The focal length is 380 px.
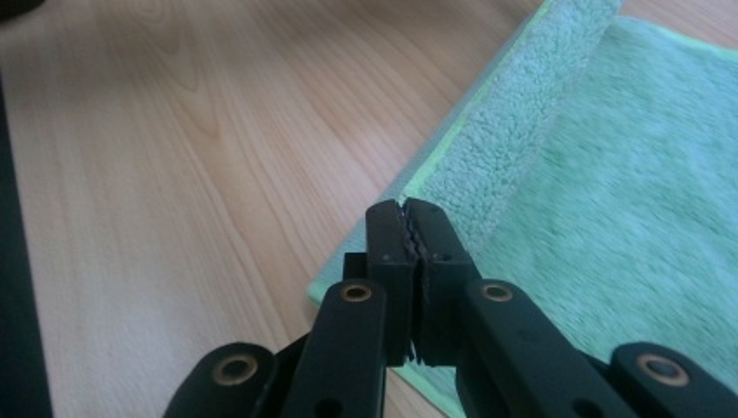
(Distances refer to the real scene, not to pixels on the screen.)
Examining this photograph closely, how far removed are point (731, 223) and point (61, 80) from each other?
1.190ft

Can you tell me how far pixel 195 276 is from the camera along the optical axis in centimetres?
16.6

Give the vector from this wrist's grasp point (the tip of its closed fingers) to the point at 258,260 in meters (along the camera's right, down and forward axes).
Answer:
(-0.058, 0.017, 0.056)

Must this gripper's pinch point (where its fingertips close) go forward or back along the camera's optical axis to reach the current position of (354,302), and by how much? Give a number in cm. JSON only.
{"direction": "back", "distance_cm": 4.5}

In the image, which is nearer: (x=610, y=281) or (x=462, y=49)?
(x=610, y=281)

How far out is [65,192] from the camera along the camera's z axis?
7.46 inches

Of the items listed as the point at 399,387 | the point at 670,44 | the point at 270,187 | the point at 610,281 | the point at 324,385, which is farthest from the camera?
the point at 670,44

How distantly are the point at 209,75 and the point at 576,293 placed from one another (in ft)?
0.737

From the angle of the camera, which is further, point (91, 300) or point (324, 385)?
point (91, 300)

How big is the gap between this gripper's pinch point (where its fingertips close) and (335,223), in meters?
0.068

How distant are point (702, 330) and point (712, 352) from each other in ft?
0.041

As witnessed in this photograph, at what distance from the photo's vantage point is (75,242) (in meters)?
0.176

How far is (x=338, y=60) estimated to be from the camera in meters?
0.228

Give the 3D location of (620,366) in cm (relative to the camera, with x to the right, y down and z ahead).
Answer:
(3.7, 2.3, 5.5)

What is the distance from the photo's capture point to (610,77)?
0.211 meters

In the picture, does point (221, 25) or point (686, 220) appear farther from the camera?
point (221, 25)

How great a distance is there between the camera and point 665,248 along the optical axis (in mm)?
163

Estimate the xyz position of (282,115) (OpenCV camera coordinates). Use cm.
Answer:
(-4.7, -5.1, 20.8)

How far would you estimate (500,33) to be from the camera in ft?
0.767

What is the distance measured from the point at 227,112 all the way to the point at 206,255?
0.085 metres

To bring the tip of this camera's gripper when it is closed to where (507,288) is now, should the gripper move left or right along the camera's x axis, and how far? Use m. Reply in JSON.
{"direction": "right", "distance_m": 0.017}

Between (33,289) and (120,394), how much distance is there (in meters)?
0.067

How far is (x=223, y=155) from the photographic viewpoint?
19.7cm

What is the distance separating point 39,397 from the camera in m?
0.145

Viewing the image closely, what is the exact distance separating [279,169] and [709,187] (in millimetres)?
205

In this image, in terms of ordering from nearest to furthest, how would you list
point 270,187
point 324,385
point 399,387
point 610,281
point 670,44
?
point 324,385
point 399,387
point 610,281
point 270,187
point 670,44

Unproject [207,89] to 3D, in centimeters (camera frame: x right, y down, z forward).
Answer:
(-9.4, -6.9, 22.0)
